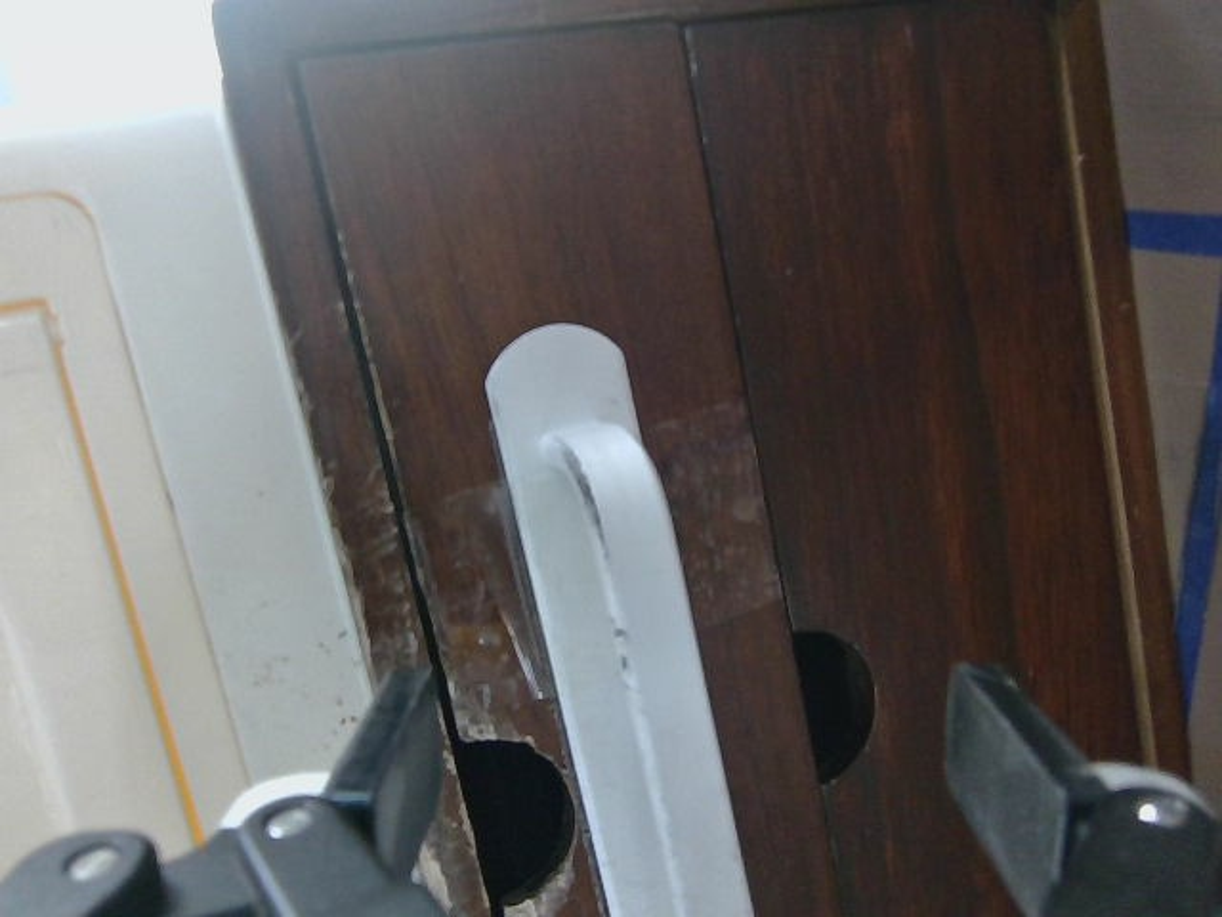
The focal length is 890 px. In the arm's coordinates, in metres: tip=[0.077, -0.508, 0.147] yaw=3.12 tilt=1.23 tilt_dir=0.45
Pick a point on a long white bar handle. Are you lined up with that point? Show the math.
Long white bar handle: at (596, 530)
Where the gripper would land if it went straight down: (690, 671)
Gap right in the image: about -0.018 m
Gap up in the image: about 0.023 m
Image right, in the arm's axes = (cos(yaw), sin(yaw)) = (cos(3.12), sin(3.12)) = (-1.000, 0.022)
Image up, in the arm's axes = (-sin(yaw), cos(yaw)) = (-0.022, -1.000)
Move = gap right * image right + gap up * image up = -0.018 * (-1.000, 0.022) + 0.023 * (-0.022, -1.000) = (0.017, -0.023) m
New position = tip + move = (0.077, -0.508) + (0.017, -0.023) = (0.094, -0.531) m
Length of the move = sqrt(0.017^2 + (-0.023)^2) = 0.029 m
Lined up (within 0.02 m)? 0.029 >= 0.02, so no
